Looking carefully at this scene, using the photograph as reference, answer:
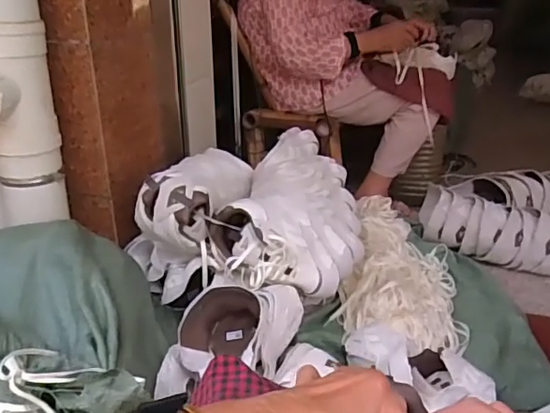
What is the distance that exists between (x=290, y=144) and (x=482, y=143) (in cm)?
146.7

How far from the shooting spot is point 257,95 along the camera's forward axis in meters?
1.552

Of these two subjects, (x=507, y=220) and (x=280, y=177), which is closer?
(x=280, y=177)

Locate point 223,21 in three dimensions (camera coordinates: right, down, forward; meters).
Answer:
(-0.141, -0.510, 1.454)

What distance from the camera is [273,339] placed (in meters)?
0.835

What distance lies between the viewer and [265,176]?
112.7 centimetres

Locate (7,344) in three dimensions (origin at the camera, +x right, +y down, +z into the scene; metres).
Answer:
(-0.351, 0.181, 0.705)

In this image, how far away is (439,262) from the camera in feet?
4.085

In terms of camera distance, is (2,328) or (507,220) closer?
(2,328)

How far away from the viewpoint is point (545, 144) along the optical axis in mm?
2249

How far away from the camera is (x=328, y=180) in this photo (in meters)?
1.147

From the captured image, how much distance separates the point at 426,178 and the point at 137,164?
2.802ft

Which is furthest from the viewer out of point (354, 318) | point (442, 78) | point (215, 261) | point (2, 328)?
point (442, 78)

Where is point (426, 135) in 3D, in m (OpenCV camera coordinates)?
(0.409, -0.191, 1.404)

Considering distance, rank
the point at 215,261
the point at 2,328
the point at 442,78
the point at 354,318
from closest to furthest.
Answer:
1. the point at 2,328
2. the point at 215,261
3. the point at 354,318
4. the point at 442,78

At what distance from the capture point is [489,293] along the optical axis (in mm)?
1114

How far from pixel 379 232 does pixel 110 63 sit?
69.5 cm

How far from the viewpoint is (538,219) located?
1216 mm

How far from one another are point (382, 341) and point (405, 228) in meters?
0.541

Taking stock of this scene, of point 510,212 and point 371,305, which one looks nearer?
point 371,305

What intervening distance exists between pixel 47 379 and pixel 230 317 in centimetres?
37.1

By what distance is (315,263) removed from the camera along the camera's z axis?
934 mm

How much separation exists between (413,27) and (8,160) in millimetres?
1058
